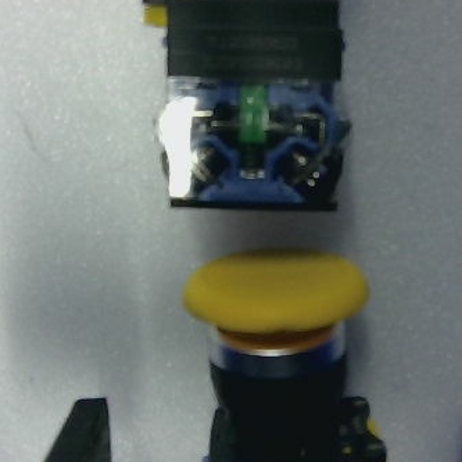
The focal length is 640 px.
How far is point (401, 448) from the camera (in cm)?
16.1
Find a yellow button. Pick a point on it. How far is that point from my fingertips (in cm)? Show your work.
Where the fingertips would meet: at (295, 416), depth ≈ 16.0 cm
Yellow button: at (261, 290), depth ≈ 13.3 cm
Forward = object depth − fingertip depth = 13.3 − 16.0 = -2.7 cm
Right of the fingertips ≈ -0.9 cm
Down from the fingertips ≈ -3.6 cm
Straight-line distance = √(forward² + right² + down²) = √((-2.7)² + (-0.9)² + (-3.6)²) = 4.6 cm
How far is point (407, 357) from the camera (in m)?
0.158
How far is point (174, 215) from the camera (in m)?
0.154
